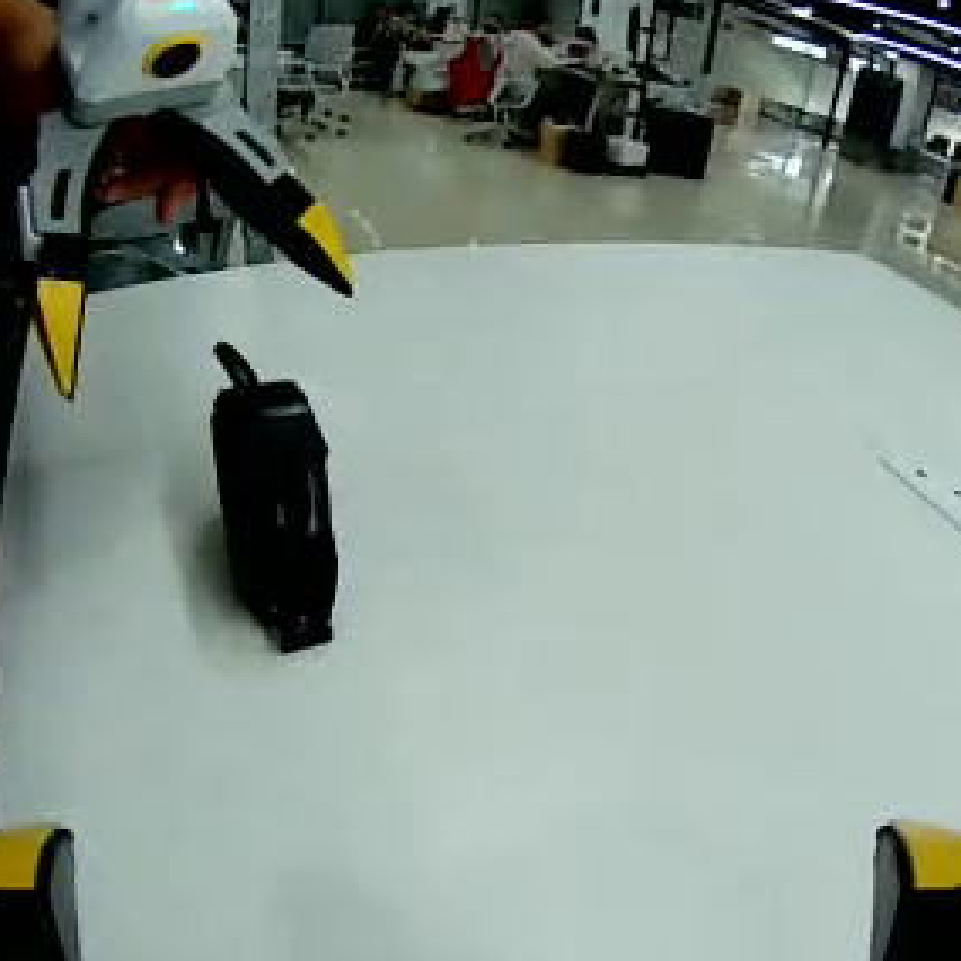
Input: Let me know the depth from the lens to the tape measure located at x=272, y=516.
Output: About 277 mm.
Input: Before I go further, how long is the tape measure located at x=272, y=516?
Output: Probably 116 mm.
